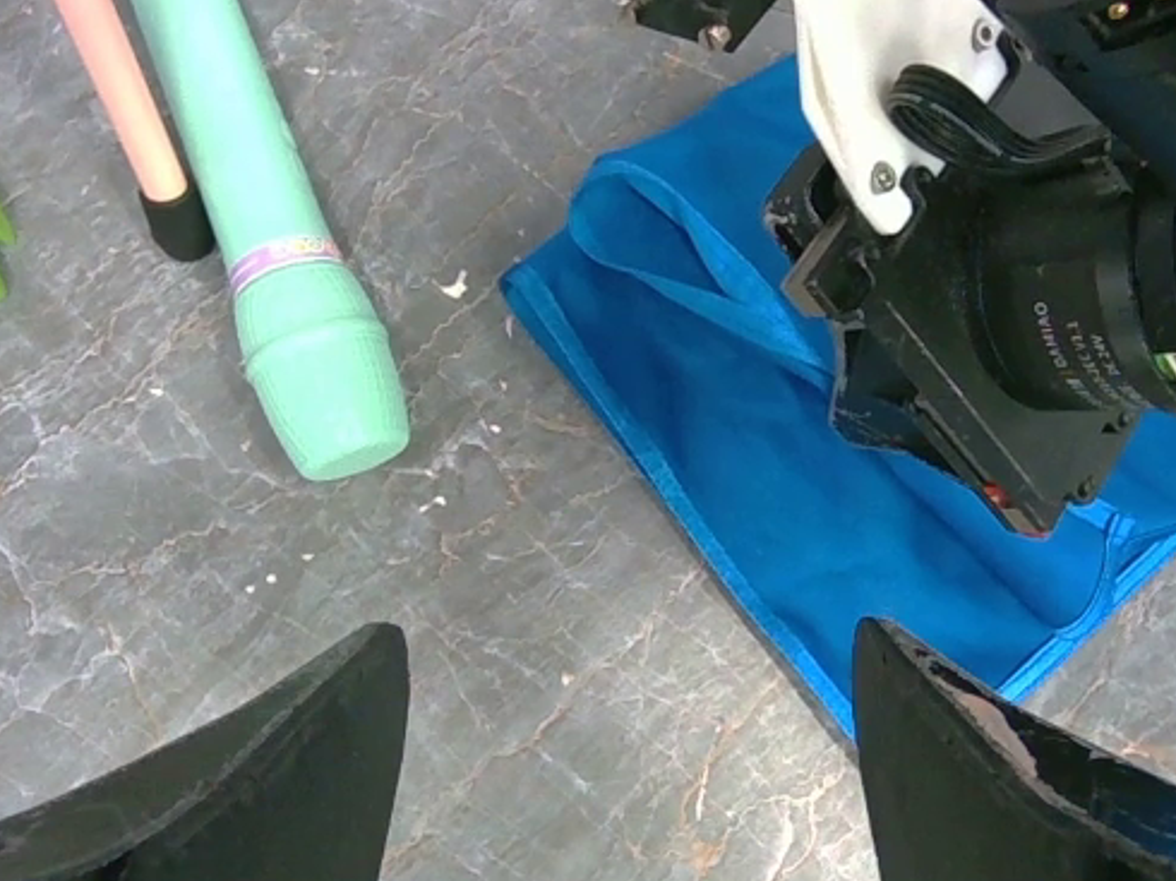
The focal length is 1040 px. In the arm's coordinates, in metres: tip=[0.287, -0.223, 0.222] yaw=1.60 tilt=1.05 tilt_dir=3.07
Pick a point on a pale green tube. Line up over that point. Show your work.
Pale green tube: pixel (313, 339)
Where the gripper would land: (523, 670)
Error right in the picture ≈ -0.066 m
Error up in the picture ≈ 0.098 m
Picture right, in the arm's axes = (cos(yaw), sin(yaw)) = (cos(1.60), sin(1.60)) = (-0.029, 1.000)
Picture up, in the arm's axes = (-sin(yaw), cos(yaw)) = (-1.000, -0.029)
Move = error right * picture right + error up * picture up = -0.066 * (-0.029, 1.000) + 0.098 * (-1.000, -0.029) = (-0.096, -0.069) m
New position = tip + move = (0.287, -0.223) + (-0.096, -0.069) = (0.191, -0.292) m
Distance to move = sqrt((-0.096)^2 + (-0.069)^2) = 0.118 m
Lined up before moving (within 0.02 m)? 0.118 >= 0.02, so no
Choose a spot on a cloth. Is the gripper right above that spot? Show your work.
Cloth: pixel (843, 536)
Where the gripper would land: (523, 670)
Error right in the picture ≈ 0.116 m
Error up in the picture ≈ 0.048 m
Picture right, in the arm's axes = (cos(yaw), sin(yaw)) = (cos(1.60), sin(1.60)) = (-0.029, 1.000)
Picture up, in the arm's axes = (-sin(yaw), cos(yaw)) = (-1.000, -0.029)
Move = error right * picture right + error up * picture up = 0.116 * (-0.029, 1.000) + 0.048 * (-1.000, -0.029) = (-0.051, 0.115) m
New position = tip + move = (0.287, -0.223) + (-0.051, 0.115) = (0.236, -0.108) m
Distance to move = sqrt((-0.051)^2 + 0.115^2) = 0.126 m
Lined up (within 0.02 m)? 0.126 >= 0.02, so no
